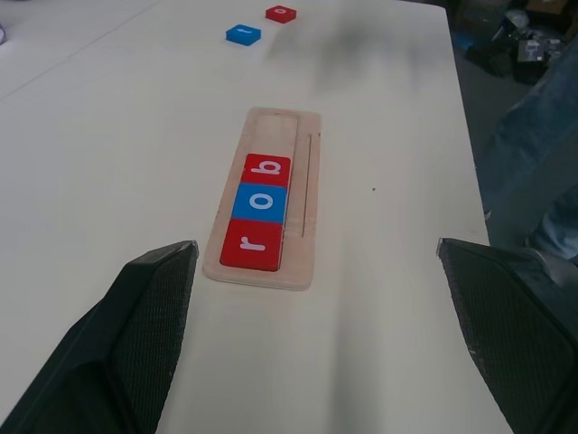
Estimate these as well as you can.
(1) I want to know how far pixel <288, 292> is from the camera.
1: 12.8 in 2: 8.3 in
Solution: 2
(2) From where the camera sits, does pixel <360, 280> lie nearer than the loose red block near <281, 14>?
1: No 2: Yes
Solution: 2
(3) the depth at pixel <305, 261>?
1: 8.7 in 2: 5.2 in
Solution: 1
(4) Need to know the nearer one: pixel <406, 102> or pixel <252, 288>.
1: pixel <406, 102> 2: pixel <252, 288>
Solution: 2
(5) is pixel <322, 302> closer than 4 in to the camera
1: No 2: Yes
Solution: 1
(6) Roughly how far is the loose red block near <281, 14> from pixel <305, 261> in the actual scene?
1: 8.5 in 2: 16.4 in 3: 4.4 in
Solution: 2
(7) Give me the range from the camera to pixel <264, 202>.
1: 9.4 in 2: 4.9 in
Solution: 1
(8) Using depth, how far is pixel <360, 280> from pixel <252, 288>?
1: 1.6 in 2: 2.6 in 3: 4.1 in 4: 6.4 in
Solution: 2
